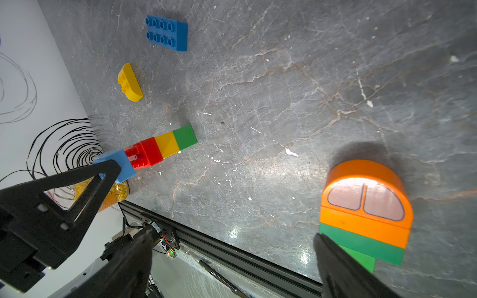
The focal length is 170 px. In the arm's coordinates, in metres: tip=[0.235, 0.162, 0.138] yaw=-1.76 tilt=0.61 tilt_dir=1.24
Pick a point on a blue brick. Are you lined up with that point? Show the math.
Blue brick: pixel (166, 33)
Spot straight below the gripper: (299, 158)
Gap right in the image ≈ -0.187 m
Gap up in the image ≈ 0.132 m
Image right, in the arm's axes = (cos(yaw), sin(yaw)) = (cos(-1.76), sin(-1.76)) = (-0.188, -0.982)
Image up, in the arm's axes = (-sin(yaw), cos(yaw)) = (0.982, -0.188)
Move = gap right × image right + gap up × image up = -0.187 × (-0.188, -0.982) + 0.132 × (0.982, -0.188) = (0.165, 0.159) m
Target = tip + move = (0.235, 0.162) + (0.165, 0.159) = (0.400, 0.321) m
Distance to move = √(0.165² + 0.159²) = 0.229 m
Lined up (within 0.02 m)? 0.229 ≥ 0.02, so no
